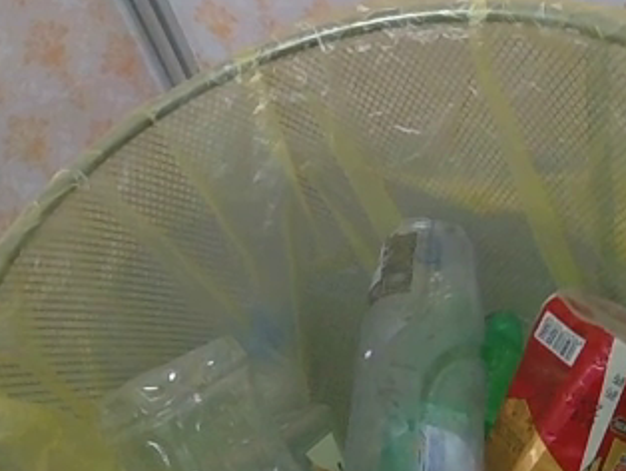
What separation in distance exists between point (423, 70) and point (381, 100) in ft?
0.081

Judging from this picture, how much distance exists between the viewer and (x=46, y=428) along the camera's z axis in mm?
254

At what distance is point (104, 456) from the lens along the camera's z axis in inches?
11.48

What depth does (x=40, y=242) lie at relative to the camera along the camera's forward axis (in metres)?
0.297

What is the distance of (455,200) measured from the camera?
14.39 inches

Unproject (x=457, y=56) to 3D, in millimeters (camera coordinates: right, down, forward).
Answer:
(59, -73, 313)

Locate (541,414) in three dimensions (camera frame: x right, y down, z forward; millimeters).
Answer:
(86, 67, 300)

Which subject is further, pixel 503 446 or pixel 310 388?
pixel 310 388

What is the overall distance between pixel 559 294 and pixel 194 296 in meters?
0.156

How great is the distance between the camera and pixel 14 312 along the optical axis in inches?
11.12

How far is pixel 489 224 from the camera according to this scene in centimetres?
36.6

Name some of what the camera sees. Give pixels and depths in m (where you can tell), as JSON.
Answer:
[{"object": "bin", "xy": [477, 20], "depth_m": 0.300}, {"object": "white-capped clear bottle", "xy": [417, 432]}]

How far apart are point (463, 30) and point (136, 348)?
0.186 metres

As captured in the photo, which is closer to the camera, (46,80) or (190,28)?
(46,80)

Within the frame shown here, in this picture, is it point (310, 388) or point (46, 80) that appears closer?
point (310, 388)

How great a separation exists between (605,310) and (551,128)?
7.6 centimetres

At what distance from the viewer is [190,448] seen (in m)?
0.296

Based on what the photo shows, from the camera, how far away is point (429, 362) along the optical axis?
323 millimetres
